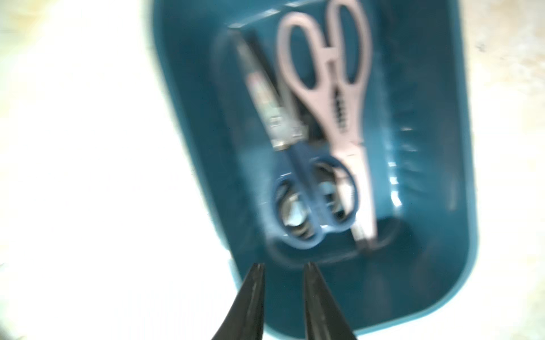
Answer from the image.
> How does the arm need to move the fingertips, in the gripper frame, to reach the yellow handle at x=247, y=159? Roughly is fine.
no yellow handle in this image
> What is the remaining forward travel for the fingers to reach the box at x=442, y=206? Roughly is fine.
5 cm
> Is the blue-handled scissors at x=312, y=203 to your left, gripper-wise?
no
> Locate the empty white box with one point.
not visible
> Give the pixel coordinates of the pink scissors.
x=332, y=118
